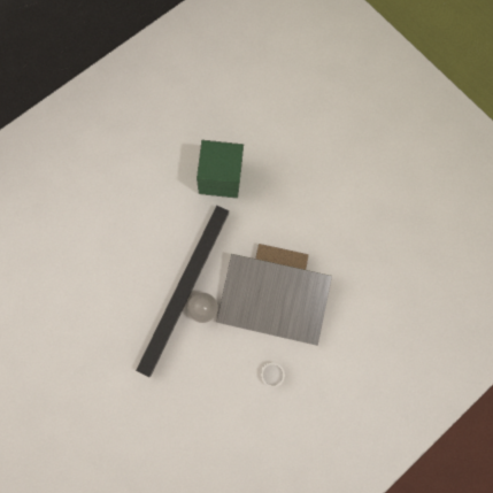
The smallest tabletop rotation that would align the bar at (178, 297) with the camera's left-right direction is 66 deg.
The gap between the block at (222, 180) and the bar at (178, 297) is 0.7 inches.
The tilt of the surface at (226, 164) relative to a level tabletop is 0 deg.
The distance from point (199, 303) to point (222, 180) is 6.3 inches.
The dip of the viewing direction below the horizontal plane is 78 deg.
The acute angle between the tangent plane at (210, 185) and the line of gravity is 1 deg.
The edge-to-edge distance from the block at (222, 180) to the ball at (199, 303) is 5.5 inches.
